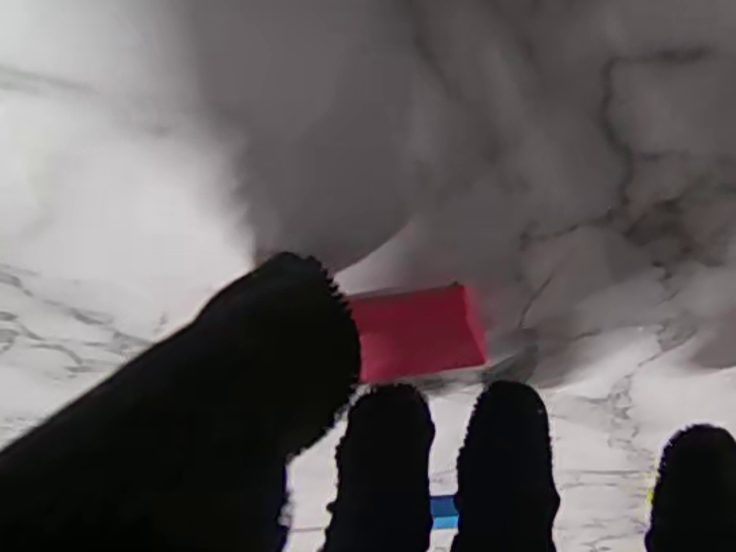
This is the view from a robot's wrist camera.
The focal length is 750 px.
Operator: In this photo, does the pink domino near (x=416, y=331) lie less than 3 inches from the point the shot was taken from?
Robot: No.
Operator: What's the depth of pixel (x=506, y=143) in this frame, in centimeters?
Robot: 9.2 centimeters.
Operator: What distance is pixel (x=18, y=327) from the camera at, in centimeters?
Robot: 13.4 centimeters.
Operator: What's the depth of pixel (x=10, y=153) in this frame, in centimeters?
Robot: 9.6 centimeters.
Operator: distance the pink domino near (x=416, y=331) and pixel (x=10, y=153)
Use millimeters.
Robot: 63 millimeters.
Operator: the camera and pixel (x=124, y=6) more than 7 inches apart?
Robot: No.
